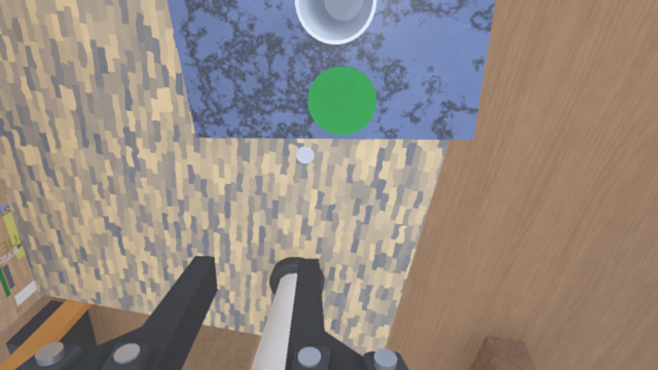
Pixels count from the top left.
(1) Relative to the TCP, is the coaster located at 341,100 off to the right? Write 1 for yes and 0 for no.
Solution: 1
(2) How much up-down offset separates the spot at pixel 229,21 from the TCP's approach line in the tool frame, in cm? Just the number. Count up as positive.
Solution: 9.3
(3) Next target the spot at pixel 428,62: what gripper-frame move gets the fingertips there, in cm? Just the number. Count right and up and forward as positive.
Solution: [14.1, 4.8, 36.1]
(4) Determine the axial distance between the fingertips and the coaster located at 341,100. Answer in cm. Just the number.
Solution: 37.4
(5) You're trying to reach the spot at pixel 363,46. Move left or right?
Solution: right
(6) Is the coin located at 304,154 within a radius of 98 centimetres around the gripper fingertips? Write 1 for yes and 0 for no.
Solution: 1
